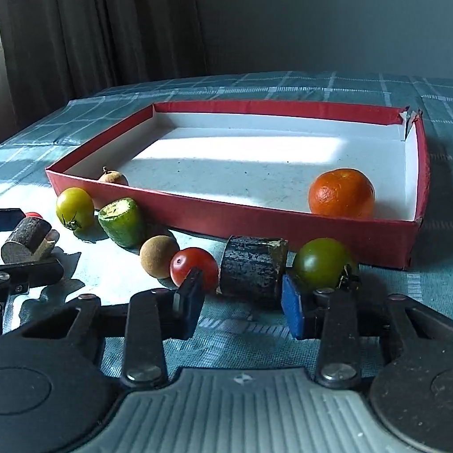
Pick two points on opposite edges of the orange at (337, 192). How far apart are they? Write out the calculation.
Actual span ~ 4.2 cm
Edges: (309, 190), (374, 195)
Span in the image = sqrt((374 - 309)**2 + (195 - 190)**2) = 65 px
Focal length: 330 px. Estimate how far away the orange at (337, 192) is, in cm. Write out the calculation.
Depth = focal length * actual span / span in the image = 330 * 4.2 / 65 = 21.3 cm
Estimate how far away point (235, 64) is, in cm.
131.1
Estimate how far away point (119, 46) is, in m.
1.008
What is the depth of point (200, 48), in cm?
133.0
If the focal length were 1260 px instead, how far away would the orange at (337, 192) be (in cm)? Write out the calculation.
Depth = focal length * actual span / span in the image = 1260 * 4.2 / 65 = 81.4 cm
